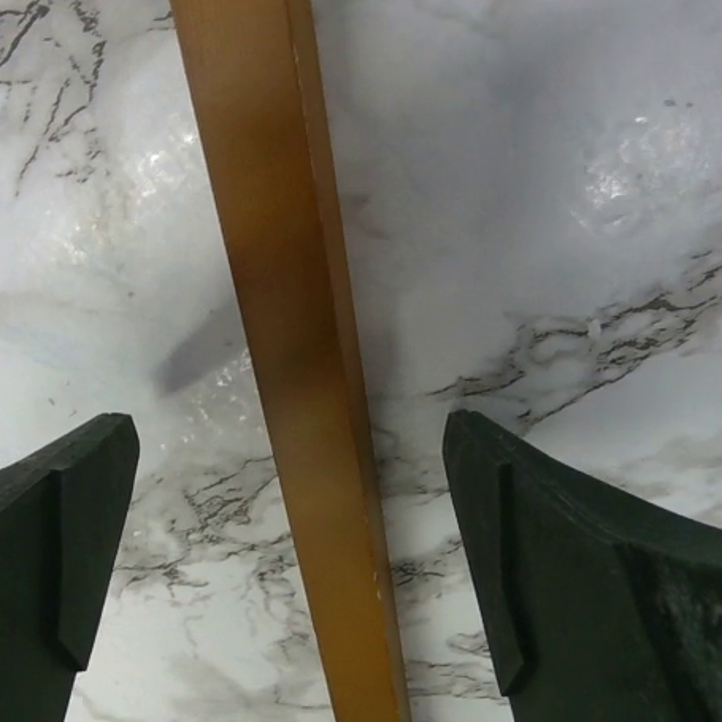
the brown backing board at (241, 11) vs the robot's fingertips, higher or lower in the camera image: higher
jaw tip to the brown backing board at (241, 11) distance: 9cm
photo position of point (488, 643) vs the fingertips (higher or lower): lower
